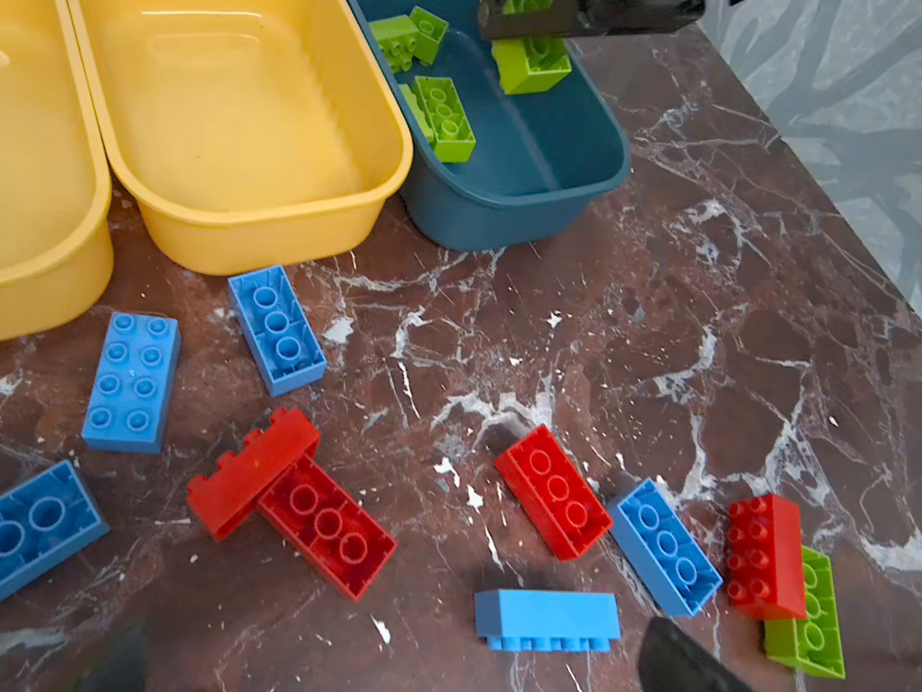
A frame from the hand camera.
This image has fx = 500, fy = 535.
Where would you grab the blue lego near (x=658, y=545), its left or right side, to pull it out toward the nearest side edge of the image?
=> Right.
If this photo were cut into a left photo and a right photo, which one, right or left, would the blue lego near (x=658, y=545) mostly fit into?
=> Right.
